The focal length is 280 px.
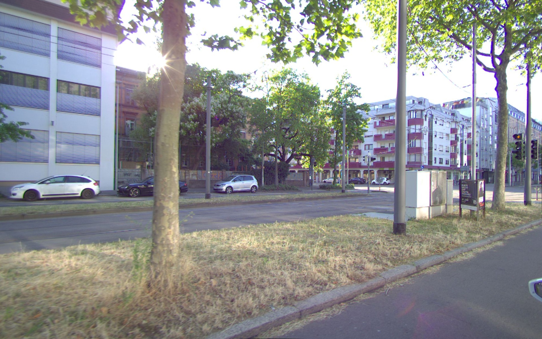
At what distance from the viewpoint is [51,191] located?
16.1m

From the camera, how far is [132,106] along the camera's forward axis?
134ft

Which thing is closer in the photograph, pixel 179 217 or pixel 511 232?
pixel 511 232

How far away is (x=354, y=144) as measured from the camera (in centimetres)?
7079

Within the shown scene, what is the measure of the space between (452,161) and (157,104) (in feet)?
251

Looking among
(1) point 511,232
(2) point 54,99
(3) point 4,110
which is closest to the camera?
(1) point 511,232

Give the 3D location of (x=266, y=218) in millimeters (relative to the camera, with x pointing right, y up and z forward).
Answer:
(-235, -1548, 9598)

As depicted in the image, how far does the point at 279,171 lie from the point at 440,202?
81.0 ft

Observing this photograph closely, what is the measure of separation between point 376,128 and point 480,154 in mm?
41636

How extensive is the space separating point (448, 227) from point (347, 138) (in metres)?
25.9

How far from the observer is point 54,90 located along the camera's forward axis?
67.3ft

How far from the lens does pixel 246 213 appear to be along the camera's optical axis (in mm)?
10457

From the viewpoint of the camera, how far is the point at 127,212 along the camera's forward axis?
1068 cm

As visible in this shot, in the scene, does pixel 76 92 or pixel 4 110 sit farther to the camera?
pixel 76 92

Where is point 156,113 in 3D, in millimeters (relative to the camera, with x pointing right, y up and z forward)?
(-1182, 565, 2823)

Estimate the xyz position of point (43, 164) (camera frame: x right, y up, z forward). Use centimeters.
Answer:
(-1660, 49, 2010)

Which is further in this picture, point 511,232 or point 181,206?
point 181,206

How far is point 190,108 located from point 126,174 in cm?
771

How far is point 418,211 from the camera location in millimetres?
8698

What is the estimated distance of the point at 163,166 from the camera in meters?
2.88

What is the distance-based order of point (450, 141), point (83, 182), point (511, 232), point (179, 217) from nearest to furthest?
point (511, 232)
point (179, 217)
point (83, 182)
point (450, 141)

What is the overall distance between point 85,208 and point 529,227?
14487 mm

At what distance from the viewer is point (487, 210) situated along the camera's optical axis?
1006 centimetres
